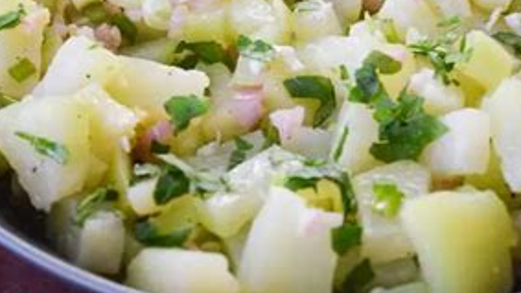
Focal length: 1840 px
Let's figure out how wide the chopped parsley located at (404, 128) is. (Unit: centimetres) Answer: 1.9
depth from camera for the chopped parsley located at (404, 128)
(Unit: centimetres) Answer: 47.5
